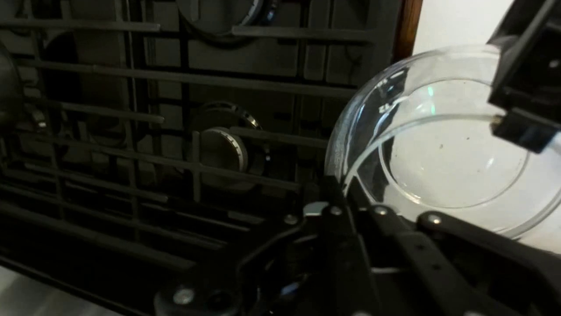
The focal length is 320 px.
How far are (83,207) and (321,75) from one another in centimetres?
39.8

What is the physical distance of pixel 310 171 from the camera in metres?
0.382

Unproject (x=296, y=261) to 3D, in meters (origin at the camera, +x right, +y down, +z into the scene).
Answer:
(0.005, 0.039, 0.123)

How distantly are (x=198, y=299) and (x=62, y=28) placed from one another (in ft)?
1.493

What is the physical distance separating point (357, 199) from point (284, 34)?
22.3cm

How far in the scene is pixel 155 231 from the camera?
1.414 feet

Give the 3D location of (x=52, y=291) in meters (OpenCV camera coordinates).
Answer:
(-0.432, 0.246, 0.604)

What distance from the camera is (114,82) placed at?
1.407 feet

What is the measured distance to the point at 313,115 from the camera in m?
0.353

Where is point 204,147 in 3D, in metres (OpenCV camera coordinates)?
(-0.103, -0.017, 0.420)

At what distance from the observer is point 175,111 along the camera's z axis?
0.422m

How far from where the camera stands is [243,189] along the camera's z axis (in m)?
0.413

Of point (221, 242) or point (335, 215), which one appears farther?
point (221, 242)

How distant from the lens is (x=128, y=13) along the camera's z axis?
0.381 metres

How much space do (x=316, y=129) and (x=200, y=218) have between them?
20.1 centimetres

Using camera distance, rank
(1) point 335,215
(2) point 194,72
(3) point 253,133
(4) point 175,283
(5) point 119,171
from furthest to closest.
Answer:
(5) point 119,171, (2) point 194,72, (3) point 253,133, (1) point 335,215, (4) point 175,283

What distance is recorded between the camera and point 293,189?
0.330 metres

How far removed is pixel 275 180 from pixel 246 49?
15.0 cm

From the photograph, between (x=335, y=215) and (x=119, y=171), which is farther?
(x=119, y=171)

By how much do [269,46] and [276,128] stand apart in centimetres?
9.2

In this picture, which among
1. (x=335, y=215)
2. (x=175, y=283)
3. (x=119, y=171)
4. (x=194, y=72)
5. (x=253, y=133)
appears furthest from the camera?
(x=119, y=171)

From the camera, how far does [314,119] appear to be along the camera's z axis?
1.163ft

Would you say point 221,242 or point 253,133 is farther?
point 221,242
